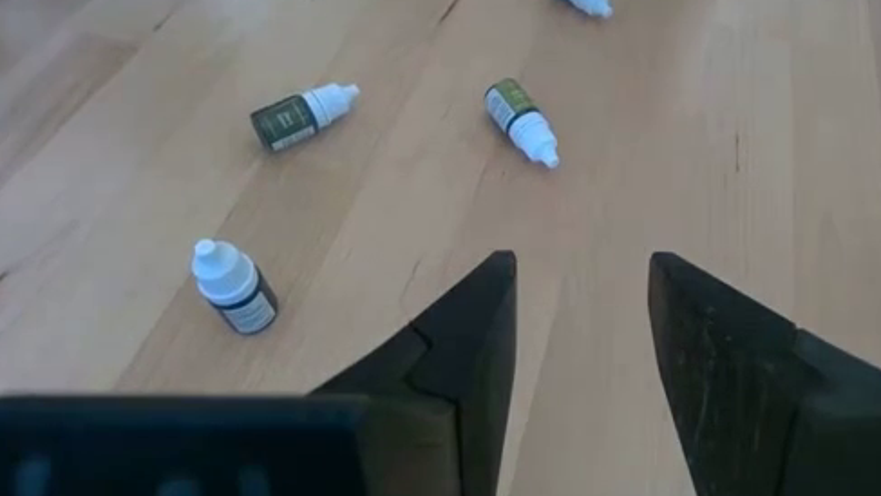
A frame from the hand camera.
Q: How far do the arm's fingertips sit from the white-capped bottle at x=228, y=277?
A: 13.1cm.
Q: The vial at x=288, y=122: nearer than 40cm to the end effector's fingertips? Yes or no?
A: Yes.
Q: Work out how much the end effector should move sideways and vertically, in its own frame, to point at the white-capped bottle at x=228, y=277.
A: Left 10.6cm, down 3.4cm.
